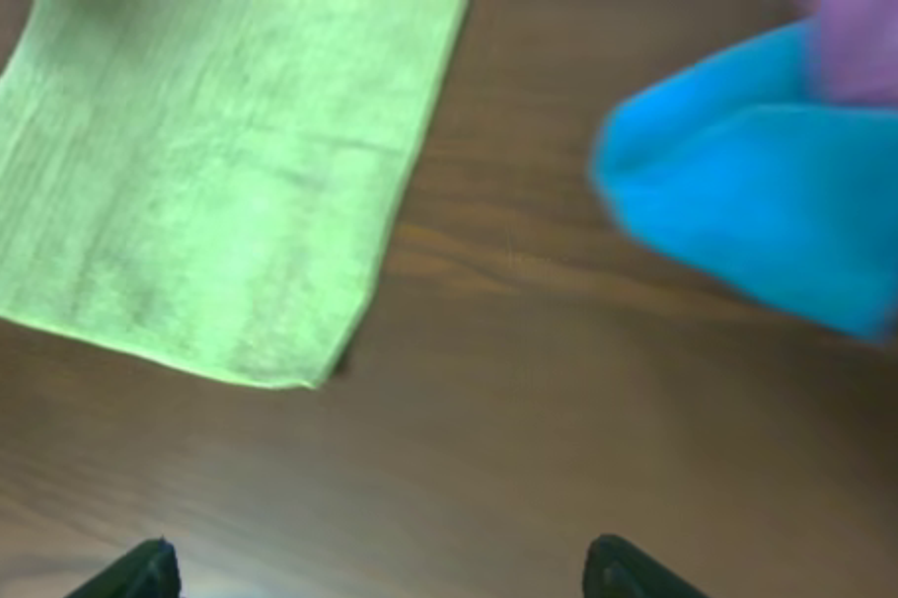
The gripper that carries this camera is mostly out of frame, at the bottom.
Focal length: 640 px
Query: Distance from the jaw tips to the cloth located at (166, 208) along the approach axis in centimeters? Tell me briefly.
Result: I'd say 32.3 centimetres.
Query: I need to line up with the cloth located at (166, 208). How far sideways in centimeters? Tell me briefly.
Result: Approximately 13.0 centimetres to the left.
